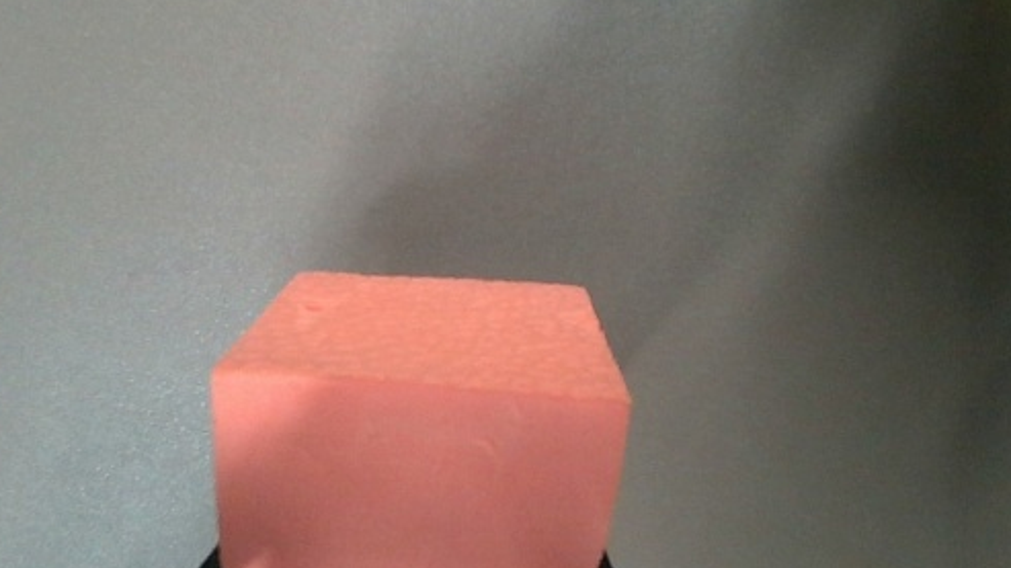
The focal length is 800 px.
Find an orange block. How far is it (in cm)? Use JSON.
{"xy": [423, 431], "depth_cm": 11.0}
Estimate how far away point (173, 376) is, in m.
0.211
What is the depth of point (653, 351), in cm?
21.6
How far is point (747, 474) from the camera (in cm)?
22.3
